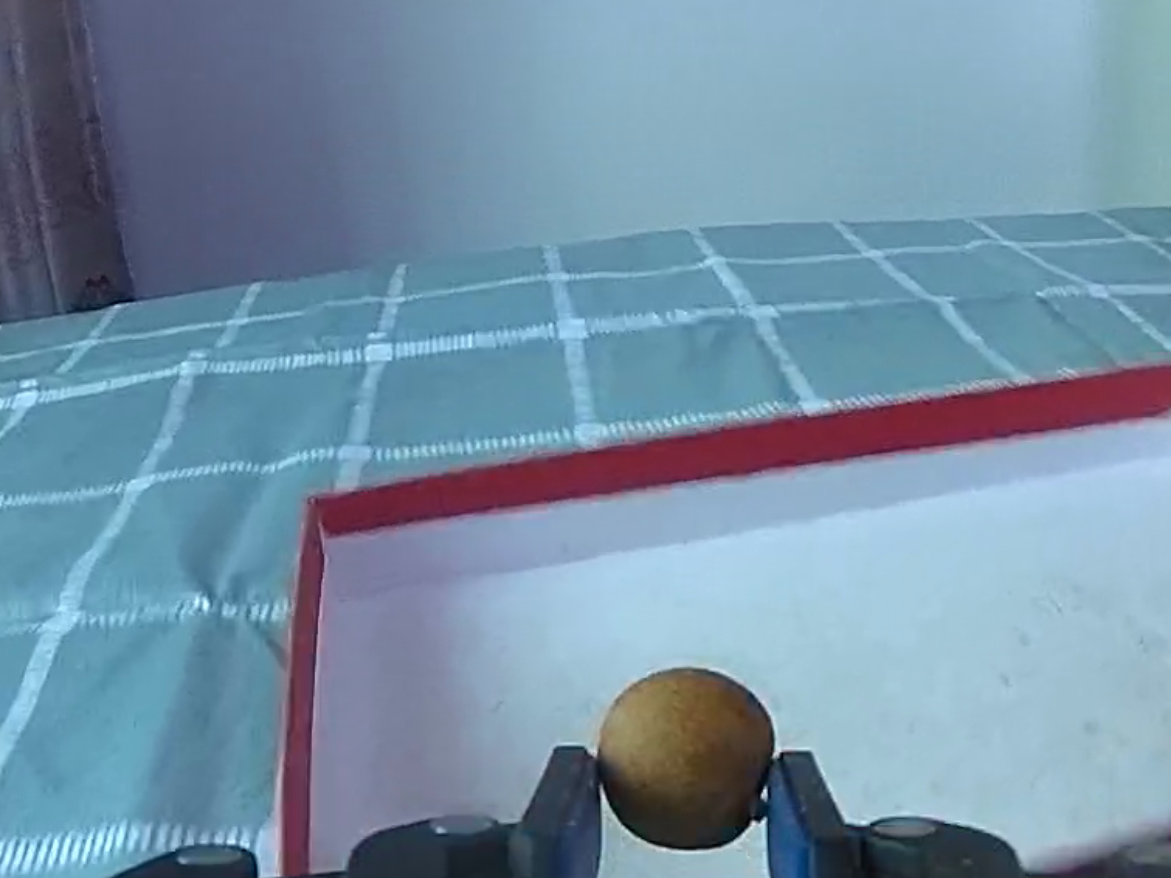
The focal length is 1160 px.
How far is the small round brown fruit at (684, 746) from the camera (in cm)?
14.7
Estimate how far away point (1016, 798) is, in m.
0.25
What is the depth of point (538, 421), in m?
0.45
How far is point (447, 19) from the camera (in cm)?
113.1
